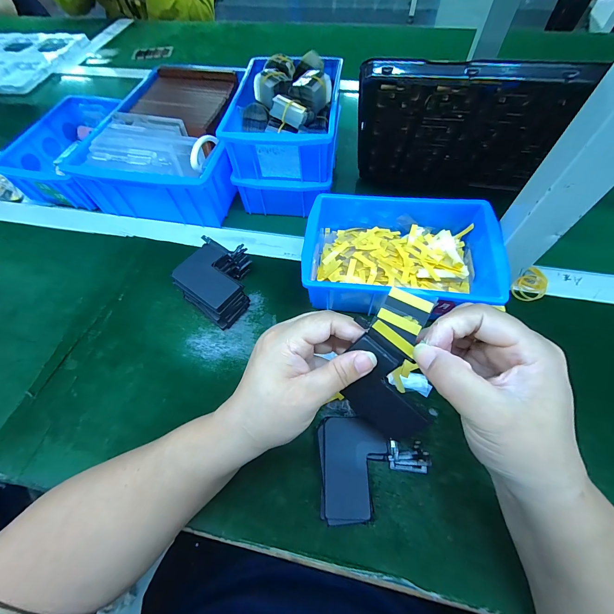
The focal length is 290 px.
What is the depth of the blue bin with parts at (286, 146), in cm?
38.3
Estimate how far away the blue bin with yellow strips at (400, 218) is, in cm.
33.8
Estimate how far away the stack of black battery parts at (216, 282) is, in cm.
34.3
